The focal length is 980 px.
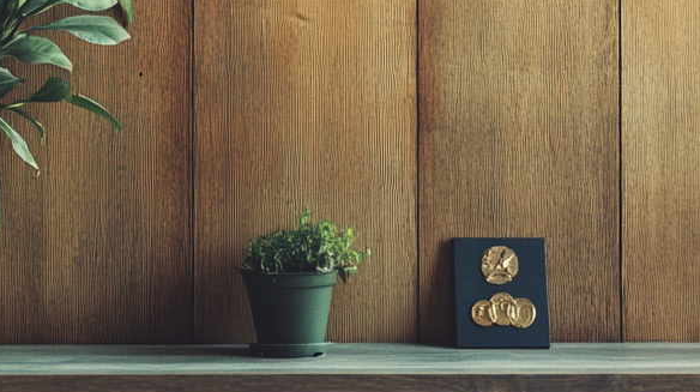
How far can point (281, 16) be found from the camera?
1.59 metres

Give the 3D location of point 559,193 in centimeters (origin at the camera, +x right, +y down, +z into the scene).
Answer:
(33, -1, 169)

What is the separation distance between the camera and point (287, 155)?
161cm

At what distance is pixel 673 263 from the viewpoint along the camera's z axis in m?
1.74

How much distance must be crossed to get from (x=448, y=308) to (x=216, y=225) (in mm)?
398

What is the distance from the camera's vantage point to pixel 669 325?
1.75 meters

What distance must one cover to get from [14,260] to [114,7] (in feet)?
1.44

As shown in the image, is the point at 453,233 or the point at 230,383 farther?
the point at 453,233

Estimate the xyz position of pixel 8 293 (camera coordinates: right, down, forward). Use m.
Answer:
(-0.55, 0.16, 1.53)

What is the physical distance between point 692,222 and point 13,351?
1.10 meters

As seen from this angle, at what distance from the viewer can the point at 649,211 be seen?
67.8 inches

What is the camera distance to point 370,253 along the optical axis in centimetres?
164

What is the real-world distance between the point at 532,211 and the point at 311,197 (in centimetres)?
36

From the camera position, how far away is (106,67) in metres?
1.54

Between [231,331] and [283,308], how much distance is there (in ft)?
0.63

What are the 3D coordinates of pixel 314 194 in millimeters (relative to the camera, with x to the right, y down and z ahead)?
(-61, -3, 1616)

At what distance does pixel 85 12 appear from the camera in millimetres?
1646

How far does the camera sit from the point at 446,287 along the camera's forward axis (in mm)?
1673

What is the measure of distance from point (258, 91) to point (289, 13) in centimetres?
14

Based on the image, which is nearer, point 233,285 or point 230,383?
point 230,383
